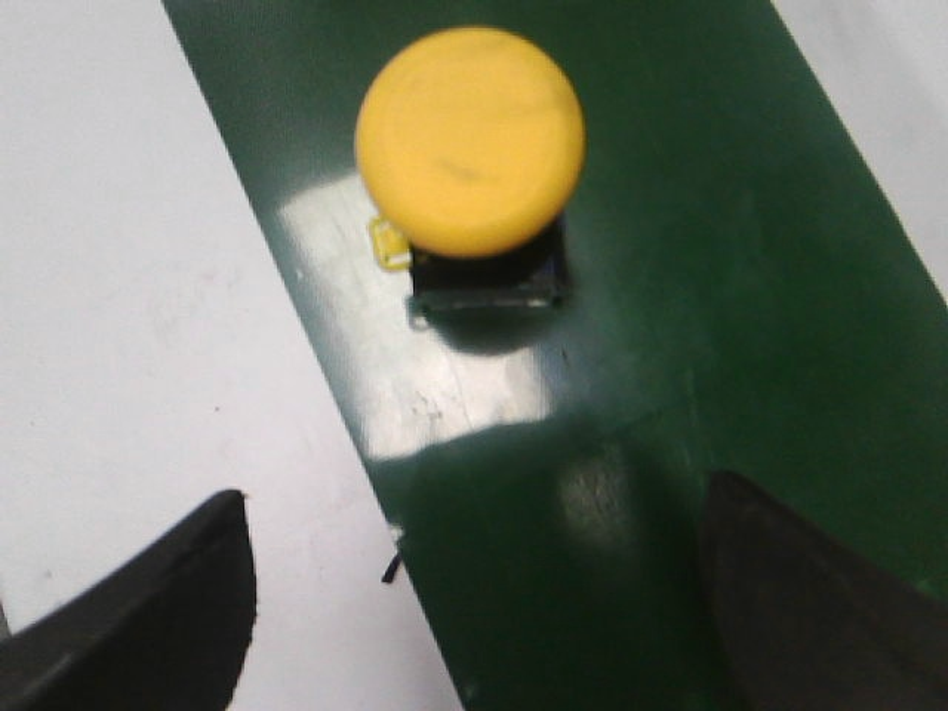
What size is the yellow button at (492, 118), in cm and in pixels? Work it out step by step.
Actual span ≈ 3.6 cm
Edge pixels: (389, 222), (551, 59)
Apparent span = √((551 - 389)² + (222 - 59)²) = 230 px
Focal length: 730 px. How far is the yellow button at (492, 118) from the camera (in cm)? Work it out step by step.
Distance = focal length × actual span / apparent span = 730 × 3.6 / 230 = 11.4 cm
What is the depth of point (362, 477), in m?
0.255
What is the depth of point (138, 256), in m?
0.268
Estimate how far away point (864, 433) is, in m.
0.177
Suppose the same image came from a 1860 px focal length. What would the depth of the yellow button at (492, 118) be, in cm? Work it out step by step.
Distance = focal length × actual span / apparent span = 1860 × 3.6 / 230 = 29.1 cm
